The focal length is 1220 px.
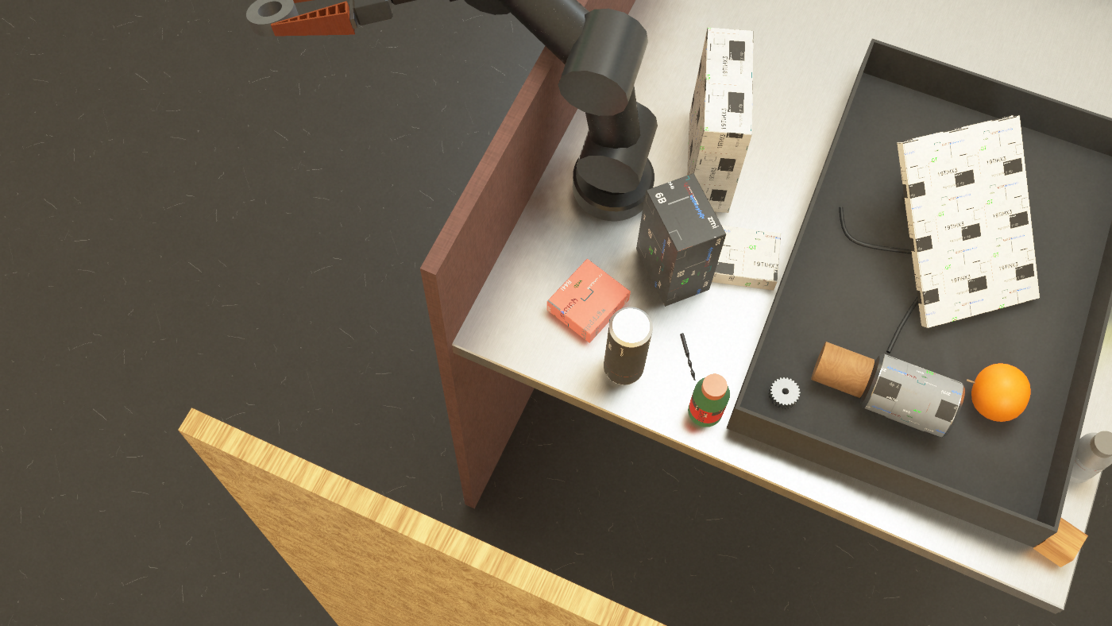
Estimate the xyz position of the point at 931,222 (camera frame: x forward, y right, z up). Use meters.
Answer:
(1.561, 0.482, 0.117)

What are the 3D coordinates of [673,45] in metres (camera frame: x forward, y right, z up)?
(1.796, 0.173, 0.395)

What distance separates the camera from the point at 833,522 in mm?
2297

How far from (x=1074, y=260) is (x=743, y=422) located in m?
0.537

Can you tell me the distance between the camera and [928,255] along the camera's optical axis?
156.8cm

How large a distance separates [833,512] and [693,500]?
803mm

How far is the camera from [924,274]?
1.571 meters

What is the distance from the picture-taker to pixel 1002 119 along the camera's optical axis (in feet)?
5.119

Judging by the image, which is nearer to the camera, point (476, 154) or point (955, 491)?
point (955, 491)

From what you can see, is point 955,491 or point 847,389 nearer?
point 955,491

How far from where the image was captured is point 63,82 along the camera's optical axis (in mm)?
2677

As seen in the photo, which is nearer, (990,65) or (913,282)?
(913,282)

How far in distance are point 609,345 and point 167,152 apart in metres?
1.484

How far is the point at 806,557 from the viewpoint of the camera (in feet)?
7.443

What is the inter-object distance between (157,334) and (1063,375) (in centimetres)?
168.8

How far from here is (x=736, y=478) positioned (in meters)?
2.329

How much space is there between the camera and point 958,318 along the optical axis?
1594mm
